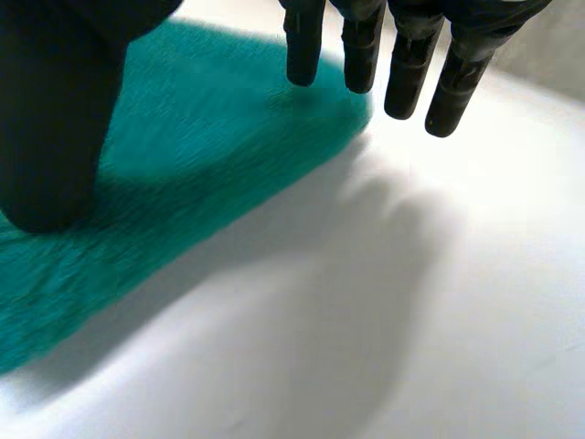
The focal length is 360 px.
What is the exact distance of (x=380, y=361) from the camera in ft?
0.68

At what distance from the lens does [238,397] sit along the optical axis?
0.599 feet

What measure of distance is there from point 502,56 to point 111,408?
65.1 centimetres

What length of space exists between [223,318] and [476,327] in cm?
16.2

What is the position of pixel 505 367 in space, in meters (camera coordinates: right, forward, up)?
(0.131, 0.216, -0.091)

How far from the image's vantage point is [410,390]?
19.7 centimetres

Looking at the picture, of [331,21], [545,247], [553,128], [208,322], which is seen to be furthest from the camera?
[331,21]

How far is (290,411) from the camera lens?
0.18 meters

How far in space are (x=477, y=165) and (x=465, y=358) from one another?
22.1 cm

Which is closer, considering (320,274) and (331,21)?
(320,274)

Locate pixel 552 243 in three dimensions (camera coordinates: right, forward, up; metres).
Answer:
(0.224, 0.303, -0.023)

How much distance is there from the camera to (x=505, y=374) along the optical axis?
213mm

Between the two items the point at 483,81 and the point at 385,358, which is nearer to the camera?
the point at 385,358

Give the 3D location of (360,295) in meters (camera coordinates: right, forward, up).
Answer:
(0.046, 0.232, -0.051)

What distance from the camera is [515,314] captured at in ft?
0.81

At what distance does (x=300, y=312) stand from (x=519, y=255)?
0.19 m

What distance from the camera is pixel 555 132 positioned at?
0.43 metres

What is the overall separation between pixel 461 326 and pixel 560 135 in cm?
33.8

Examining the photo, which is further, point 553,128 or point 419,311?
point 553,128

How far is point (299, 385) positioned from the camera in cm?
19.0

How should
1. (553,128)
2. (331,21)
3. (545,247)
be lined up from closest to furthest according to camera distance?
(545,247), (553,128), (331,21)

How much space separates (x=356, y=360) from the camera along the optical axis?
0.20 meters

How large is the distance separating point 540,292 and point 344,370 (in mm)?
171
